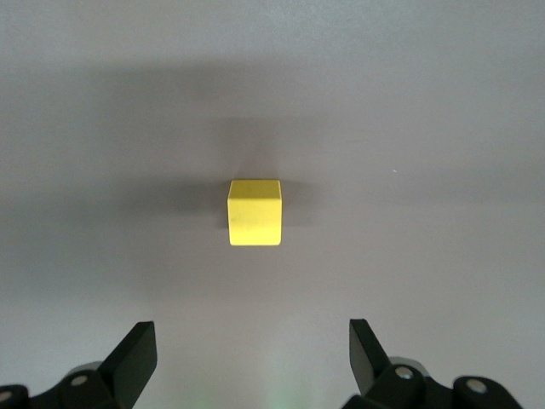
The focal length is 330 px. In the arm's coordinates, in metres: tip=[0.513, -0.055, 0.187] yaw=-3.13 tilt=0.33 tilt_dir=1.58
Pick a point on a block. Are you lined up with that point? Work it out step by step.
Block: pixel (255, 212)
Where the gripper would land: (260, 203)
Gap right in the picture ~ -0.005 m
Gap up in the picture ~ -0.009 m
Picture right, in the arm's axes = (cos(yaw), sin(yaw)) = (cos(-3.13), sin(-3.13)) = (-1.000, -0.012)
Picture up, in the arm's axes = (-sin(yaw), cos(yaw)) = (0.012, -1.000)
Move = gap right * picture right + gap up * picture up = -0.005 * (-1.000, -0.012) + (-0.009) * (0.012, -1.000) = (0.005, 0.009) m
New position = tip + move = (0.513, -0.055) + (0.005, 0.009) = (0.518, -0.046) m
Distance to move = sqrt(0.005**2 + 0.009**2) = 0.010 m
Lined up (within 0.02 m)? 0.010 < 0.02, so yes
